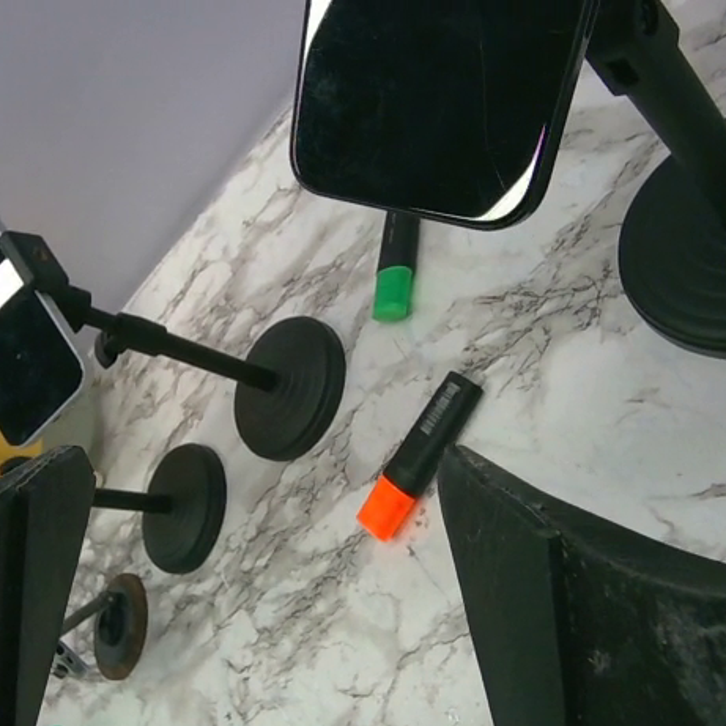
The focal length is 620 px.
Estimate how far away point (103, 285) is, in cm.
77.2
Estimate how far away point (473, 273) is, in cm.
37.6
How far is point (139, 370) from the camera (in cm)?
70.4
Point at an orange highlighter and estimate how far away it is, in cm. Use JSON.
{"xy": [411, 468], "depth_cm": 35.1}
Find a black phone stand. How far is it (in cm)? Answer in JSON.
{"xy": [701, 237], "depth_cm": 26.5}
